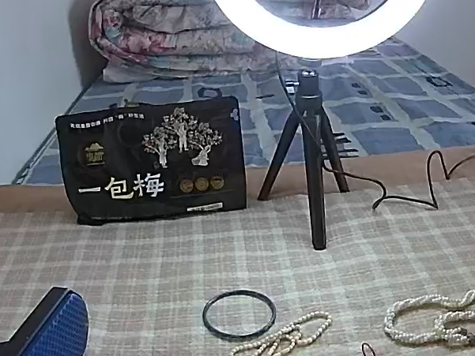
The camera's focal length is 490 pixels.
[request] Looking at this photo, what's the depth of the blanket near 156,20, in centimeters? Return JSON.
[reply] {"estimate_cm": 118.5}
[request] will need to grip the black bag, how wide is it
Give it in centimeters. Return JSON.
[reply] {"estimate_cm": 14.5}
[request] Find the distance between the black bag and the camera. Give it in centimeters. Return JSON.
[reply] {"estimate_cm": 58.9}
